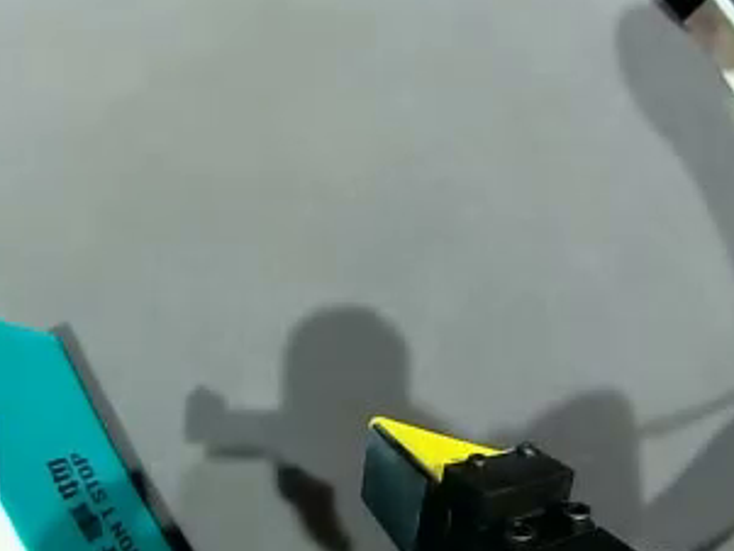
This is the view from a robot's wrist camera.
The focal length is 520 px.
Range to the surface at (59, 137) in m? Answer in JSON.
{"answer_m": 0.31}
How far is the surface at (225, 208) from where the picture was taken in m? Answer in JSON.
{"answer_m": 0.31}
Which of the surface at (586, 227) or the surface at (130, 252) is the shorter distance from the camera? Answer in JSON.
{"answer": "surface at (130, 252)"}
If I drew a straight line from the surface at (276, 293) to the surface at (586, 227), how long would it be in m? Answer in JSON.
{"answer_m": 0.22}
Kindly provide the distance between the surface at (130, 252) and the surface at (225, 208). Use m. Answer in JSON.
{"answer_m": 0.07}
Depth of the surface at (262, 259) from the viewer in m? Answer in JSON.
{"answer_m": 0.31}
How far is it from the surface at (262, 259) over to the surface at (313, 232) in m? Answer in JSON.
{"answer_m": 0.04}
